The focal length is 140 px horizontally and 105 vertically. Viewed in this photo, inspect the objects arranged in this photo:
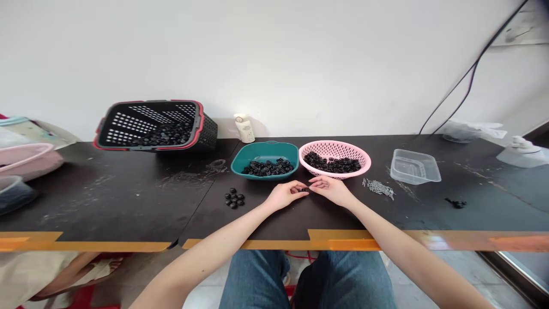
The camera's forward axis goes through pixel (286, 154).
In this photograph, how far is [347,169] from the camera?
17.22 inches

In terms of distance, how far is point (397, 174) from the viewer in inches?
18.24

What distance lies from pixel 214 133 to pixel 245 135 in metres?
0.139

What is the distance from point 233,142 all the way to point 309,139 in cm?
39.6

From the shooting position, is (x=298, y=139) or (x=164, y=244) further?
(x=298, y=139)

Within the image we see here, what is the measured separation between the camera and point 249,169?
1.580 feet

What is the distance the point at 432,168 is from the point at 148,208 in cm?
89.4

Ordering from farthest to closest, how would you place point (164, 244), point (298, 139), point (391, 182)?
point (298, 139)
point (391, 182)
point (164, 244)

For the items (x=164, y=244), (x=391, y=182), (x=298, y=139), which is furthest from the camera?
(x=298, y=139)

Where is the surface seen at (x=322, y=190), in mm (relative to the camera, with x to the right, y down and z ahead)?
(96, 126, 359)

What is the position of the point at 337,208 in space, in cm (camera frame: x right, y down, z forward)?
(14.2, 19.9, 37.6)

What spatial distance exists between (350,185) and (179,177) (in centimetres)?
60.6

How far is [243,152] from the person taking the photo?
511 mm

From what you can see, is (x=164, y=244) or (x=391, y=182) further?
(x=391, y=182)

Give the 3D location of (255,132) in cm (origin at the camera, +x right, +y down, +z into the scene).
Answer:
(-16.3, -15.2, 71.1)

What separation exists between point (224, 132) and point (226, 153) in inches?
6.03

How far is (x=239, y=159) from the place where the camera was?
1.534 ft

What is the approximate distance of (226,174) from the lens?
504 mm

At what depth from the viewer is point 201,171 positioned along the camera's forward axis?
1.705ft

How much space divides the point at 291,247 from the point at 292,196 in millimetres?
140

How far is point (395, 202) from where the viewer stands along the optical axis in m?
0.389

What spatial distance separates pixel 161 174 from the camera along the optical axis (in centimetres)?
51.9
